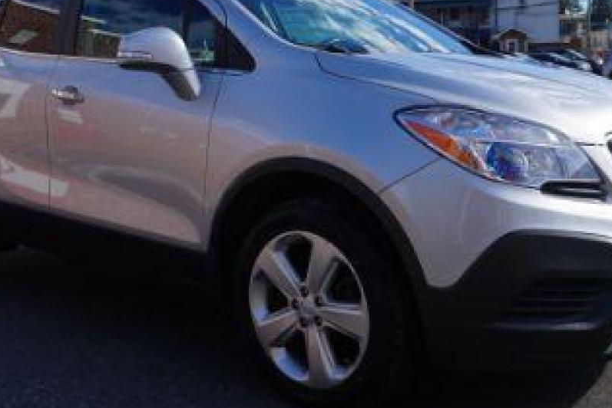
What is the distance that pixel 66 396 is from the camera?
11.5 feet

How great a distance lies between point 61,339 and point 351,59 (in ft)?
6.51

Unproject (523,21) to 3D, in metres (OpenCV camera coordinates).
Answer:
(17.26, -14.59, 70.69)

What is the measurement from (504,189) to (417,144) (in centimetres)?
31

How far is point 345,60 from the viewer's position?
325 cm

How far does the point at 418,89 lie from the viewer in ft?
9.98

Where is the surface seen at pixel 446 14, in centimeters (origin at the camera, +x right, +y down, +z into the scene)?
(1089, -1477, 6866)

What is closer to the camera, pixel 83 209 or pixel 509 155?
pixel 509 155

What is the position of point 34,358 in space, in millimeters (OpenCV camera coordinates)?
(-1190, 676, 3922)

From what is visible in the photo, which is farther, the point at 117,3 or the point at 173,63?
the point at 117,3

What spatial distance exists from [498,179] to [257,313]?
1094 millimetres

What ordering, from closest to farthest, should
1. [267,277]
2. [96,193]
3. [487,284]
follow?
[487,284], [267,277], [96,193]

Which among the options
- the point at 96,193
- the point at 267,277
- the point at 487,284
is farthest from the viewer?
the point at 96,193

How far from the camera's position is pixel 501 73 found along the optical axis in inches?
135

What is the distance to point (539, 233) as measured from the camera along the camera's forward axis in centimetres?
278

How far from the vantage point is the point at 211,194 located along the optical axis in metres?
3.47

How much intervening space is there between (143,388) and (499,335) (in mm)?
1478

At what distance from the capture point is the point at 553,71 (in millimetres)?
3709

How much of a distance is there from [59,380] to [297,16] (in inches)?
71.3

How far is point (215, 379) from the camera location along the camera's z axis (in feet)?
12.1

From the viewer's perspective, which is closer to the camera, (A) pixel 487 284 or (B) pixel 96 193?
(A) pixel 487 284

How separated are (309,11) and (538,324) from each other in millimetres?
1754

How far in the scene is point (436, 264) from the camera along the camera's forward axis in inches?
113
